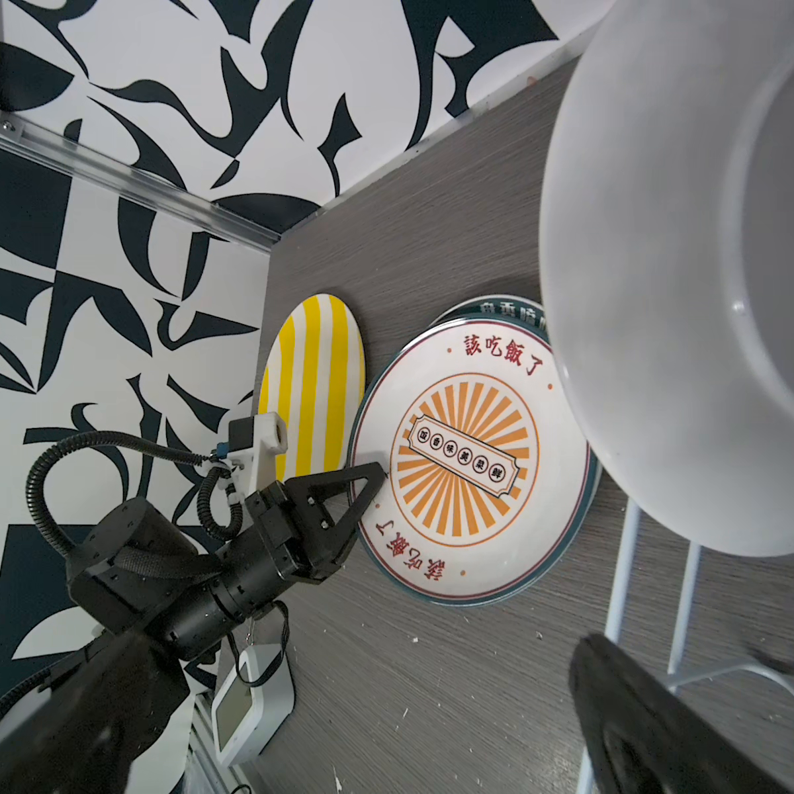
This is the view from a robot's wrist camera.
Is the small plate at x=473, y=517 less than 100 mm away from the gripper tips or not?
no

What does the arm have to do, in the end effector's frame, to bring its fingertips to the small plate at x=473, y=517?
right 71 mm / down 132 mm / forward 199 mm

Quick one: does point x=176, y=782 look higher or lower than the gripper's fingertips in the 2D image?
lower

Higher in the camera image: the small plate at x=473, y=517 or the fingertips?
the small plate at x=473, y=517

